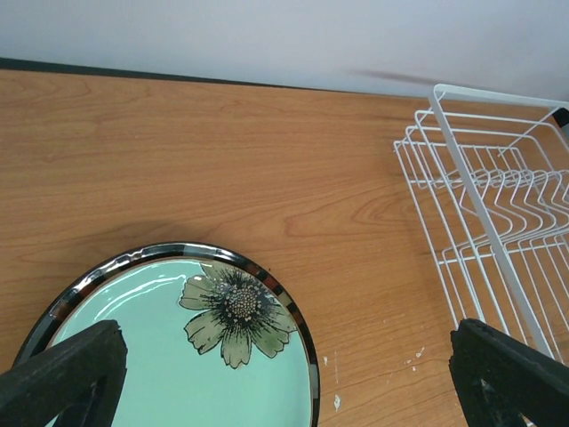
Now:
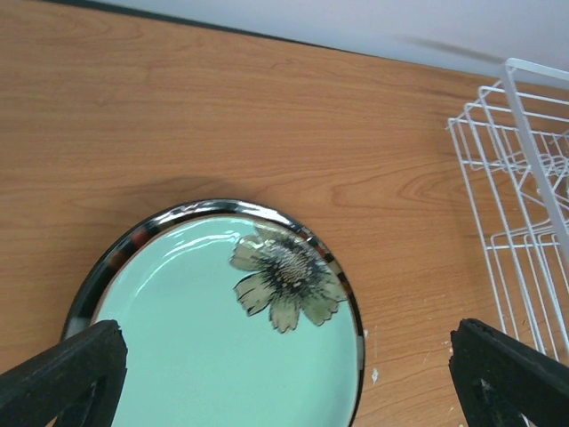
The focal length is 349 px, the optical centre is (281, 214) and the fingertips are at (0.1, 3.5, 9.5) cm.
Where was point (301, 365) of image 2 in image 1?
[256, 399]
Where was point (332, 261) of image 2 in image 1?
[281, 293]
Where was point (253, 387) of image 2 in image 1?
[207, 426]
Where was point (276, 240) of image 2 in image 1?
[224, 277]
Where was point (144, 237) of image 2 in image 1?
[90, 287]
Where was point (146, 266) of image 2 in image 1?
[92, 315]
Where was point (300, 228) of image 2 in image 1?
[247, 263]
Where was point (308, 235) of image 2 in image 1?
[256, 269]
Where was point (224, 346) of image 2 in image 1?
[176, 387]
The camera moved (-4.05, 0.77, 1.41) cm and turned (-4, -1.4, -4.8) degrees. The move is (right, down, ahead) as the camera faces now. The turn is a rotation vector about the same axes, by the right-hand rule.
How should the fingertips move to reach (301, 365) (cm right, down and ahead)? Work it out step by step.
In image 1: (256, 399)
Lens distortion: small
With the camera's turn undone = (256, 399) rotated by (4, 1.4, 4.8) degrees = (251, 366)
Disparity in x = 251 - 301 = -50 px
Pixels from centre = 251 - 281 = -30 px
Depth = (focal length * move right - pixels from centre * move ahead) / disparity = (349 * (-4.05) - (-30) * 1.41) / (-50) = (-1413.45 - (-42.3)) / (-50) = -1371.15 / (-50) = 27.4 cm
Right of the camera = (x - centre x) * depth / focal length = (301 - 281) * 27.4 / 349 = 1.6 cm
Down from the camera = (y - centre y) * depth / focal length = (365 - 214) * 27.4 / 349 = 11.9 cm
Offset = (right, down, depth) - fingertips = (1.6, 11.9, 27.4) - (0.1, 3.5, 9.5) = (1.5, 8.4, 17.9) cm
Between the fingers? no
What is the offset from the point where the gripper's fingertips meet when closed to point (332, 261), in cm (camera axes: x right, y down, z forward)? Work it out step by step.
In image 1: (281, 293)
Lens distortion: small
With the camera's turn undone = (281, 293) rotated by (4, 1.4, 4.8) degrees = (284, 268)
Disparity in x = 284 - 332 = -48 px
Pixels from centre = 284 - 281 = 3 px
Depth = (focal length * move right - pixels from centre * move ahead) / disparity = (349 * (-4.05) - 3 * 1.41) / (-48) = (-1413.45 - 4.23) / (-48) = -1417.68 / (-48) = 29.5 cm
Right of the camera = (x - centre x) * depth / focal length = (332 - 281) * 29.5 / 349 = 4.3 cm
Down from the camera = (y - centre y) * depth / focal length = (261 - 214) * 29.5 / 349 = 4.0 cm
Offset = (right, down, depth) - fingertips = (4.3, 4.0, 29.5) - (0.1, 3.5, 9.5) = (4.2, 0.5, 20.0) cm
Between the fingers? no
